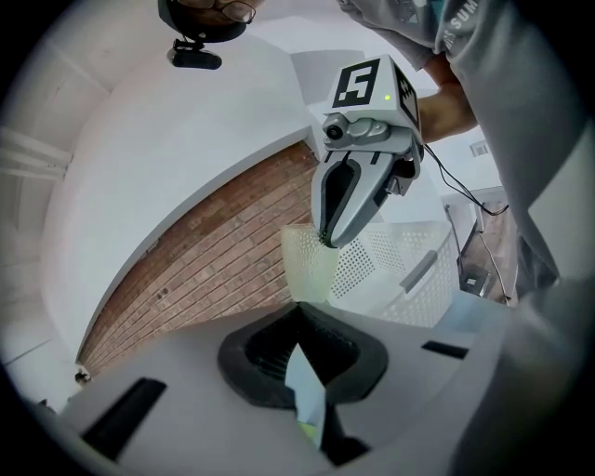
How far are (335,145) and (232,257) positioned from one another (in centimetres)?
60.8

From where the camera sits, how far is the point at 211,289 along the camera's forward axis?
0.583 meters

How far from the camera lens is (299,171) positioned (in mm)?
636

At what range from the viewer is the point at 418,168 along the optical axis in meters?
0.109

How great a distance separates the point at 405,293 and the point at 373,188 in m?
0.147

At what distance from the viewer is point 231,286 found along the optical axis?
1.965 ft

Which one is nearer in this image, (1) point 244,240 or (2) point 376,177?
(2) point 376,177

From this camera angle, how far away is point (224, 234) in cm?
59.1

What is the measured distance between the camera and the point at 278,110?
47.2cm

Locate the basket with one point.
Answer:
(409, 270)

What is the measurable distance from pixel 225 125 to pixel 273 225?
484 millimetres

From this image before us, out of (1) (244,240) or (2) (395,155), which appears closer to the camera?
(2) (395,155)

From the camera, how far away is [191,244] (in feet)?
1.854

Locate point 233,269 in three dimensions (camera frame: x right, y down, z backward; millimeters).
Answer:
(-300, 156, -600)

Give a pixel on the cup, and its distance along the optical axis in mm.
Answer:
[310, 266], 144 mm

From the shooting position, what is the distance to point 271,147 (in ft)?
1.671

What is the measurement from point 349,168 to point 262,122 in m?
0.545

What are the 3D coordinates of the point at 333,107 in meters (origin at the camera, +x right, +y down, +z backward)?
(0.036, -0.136, -0.115)

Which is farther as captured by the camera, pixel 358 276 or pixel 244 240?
pixel 244 240
